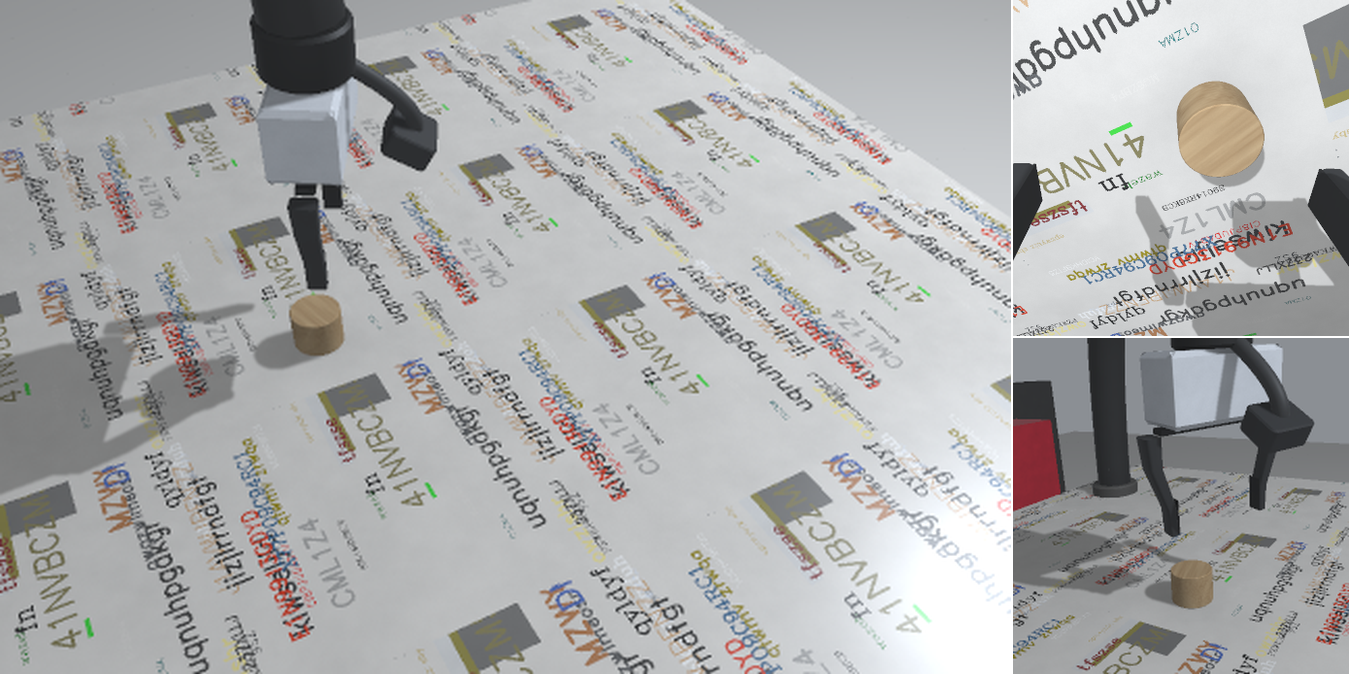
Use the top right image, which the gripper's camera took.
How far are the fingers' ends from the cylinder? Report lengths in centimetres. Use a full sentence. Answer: The distance separating the cylinder from the fingertips is 5.8 cm.
